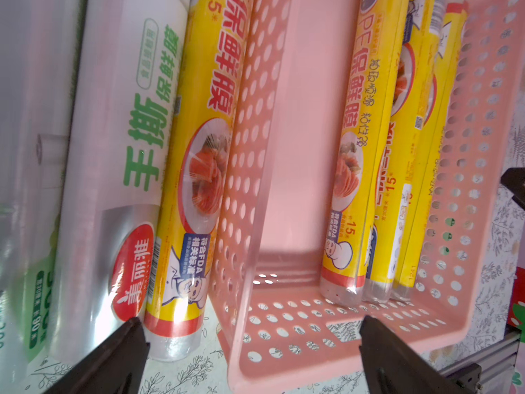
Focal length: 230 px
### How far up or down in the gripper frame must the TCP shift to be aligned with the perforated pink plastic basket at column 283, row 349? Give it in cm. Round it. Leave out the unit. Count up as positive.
-6

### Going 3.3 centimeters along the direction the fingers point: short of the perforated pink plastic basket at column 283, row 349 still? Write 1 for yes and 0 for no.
0

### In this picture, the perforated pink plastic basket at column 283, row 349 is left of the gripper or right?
right

